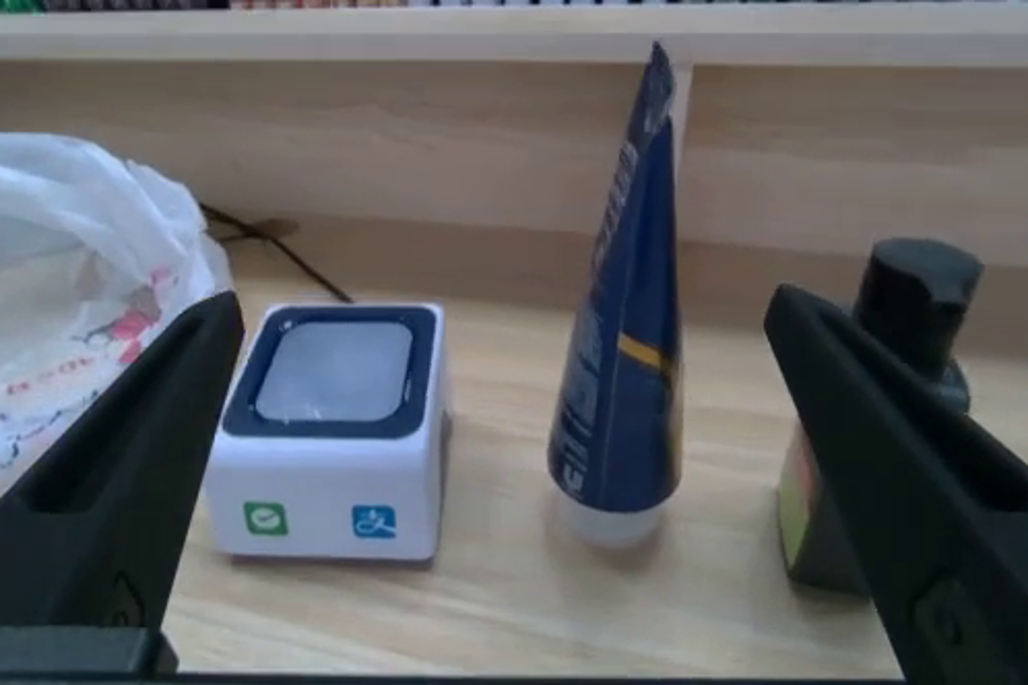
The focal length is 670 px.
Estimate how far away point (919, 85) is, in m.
0.455
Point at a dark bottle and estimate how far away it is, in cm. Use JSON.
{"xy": [917, 306], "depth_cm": 21.2}
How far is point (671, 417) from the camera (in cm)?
25.6
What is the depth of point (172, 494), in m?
0.091
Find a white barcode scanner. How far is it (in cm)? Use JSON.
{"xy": [333, 434], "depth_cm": 28.0}
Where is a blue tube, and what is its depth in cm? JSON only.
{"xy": [622, 318], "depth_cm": 22.5}
